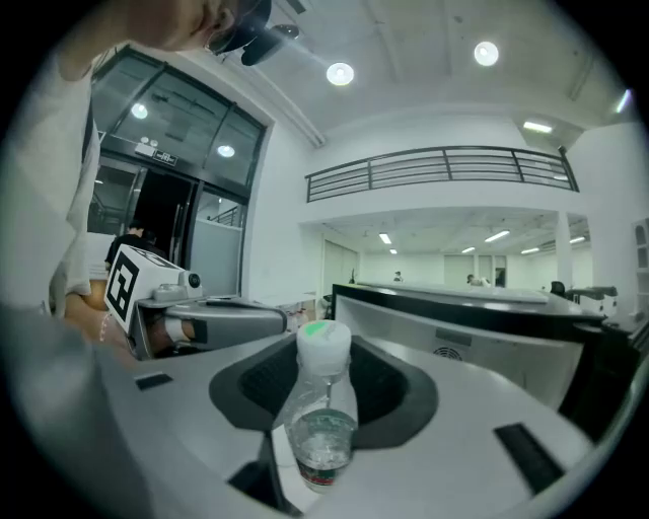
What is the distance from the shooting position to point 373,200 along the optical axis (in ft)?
8.629

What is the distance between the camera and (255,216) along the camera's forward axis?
251.2 cm

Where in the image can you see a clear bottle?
[322,427]

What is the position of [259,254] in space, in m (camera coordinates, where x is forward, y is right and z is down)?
(2.616, -1.224, -0.123)

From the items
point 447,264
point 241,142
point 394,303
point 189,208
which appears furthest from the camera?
point 447,264

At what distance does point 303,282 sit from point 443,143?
4.390 meters

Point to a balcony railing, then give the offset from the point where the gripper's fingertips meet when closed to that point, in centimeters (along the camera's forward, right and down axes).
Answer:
(446, 163), offset (200.7, 222.6, -187.7)

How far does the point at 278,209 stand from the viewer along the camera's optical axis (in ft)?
9.703

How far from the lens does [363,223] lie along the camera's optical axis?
3.994 m

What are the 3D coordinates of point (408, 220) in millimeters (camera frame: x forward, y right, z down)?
(3225, 1870, -955)

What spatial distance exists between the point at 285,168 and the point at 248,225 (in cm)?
158.7

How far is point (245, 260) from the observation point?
250.3 centimetres

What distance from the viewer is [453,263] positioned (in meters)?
5.592

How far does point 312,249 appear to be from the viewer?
4025 millimetres

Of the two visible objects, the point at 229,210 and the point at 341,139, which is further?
the point at 341,139

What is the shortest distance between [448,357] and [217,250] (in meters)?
2.928

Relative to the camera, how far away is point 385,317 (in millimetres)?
408

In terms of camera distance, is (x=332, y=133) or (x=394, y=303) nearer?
(x=394, y=303)

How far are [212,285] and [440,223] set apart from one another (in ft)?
15.777
